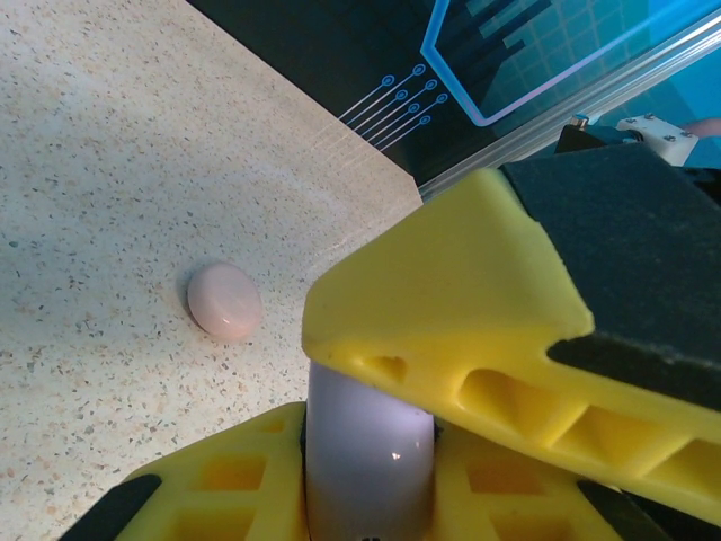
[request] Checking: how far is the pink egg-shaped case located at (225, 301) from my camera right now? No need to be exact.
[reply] Approximately 26 centimetres.
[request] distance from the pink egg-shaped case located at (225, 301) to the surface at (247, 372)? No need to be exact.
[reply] My estimate is 5 centimetres.
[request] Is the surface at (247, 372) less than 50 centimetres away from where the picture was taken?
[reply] yes
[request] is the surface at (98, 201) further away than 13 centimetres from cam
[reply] yes
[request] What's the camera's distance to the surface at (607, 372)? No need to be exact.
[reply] The surface at (607, 372) sits about 4 centimetres away.
